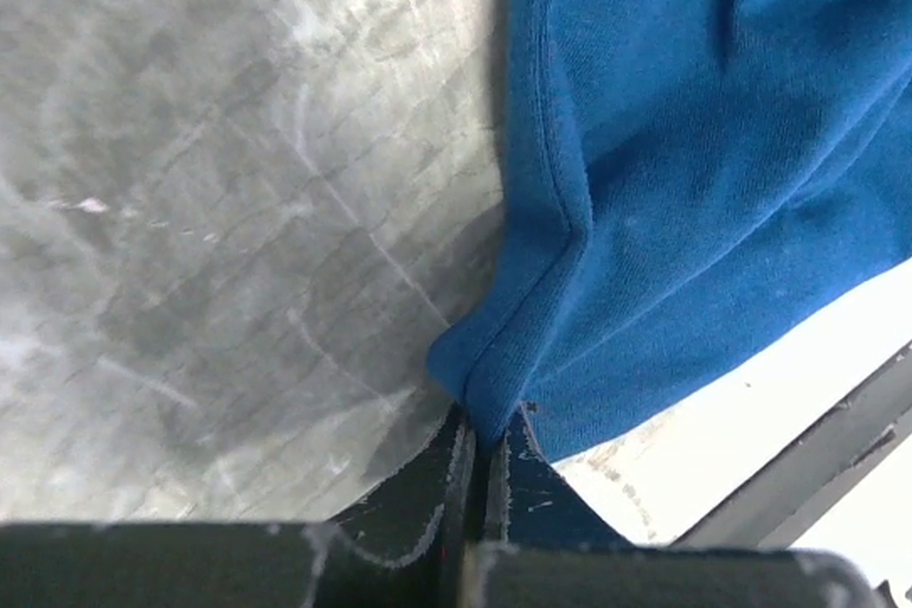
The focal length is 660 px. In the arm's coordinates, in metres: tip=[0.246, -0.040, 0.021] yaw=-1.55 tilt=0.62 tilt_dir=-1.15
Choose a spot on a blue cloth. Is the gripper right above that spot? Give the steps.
Blue cloth: pixel (754, 112)
Spot straight below the gripper: (458, 373)
Gap right in the picture ≈ 0.067 m
Gap up in the picture ≈ 0.058 m
Picture right, in the arm's axes = (cos(yaw), sin(yaw)) = (cos(-1.55), sin(-1.55)) = (0.021, -1.000)
Picture up, in the arm's axes = (-sin(yaw), cos(yaw)) = (1.000, 0.021)
Move = gap right × picture right + gap up × picture up = 0.067 × (0.021, -1.000) + 0.058 × (1.000, 0.021) = (0.059, -0.066) m
Target = tip + move = (0.246, -0.040) + (0.059, -0.066) = (0.305, -0.106) m
Distance to move = √(0.059² + (-0.066)²) = 0.089 m
Lined up (within 0.02 m)? 0.089 ≥ 0.02, so no
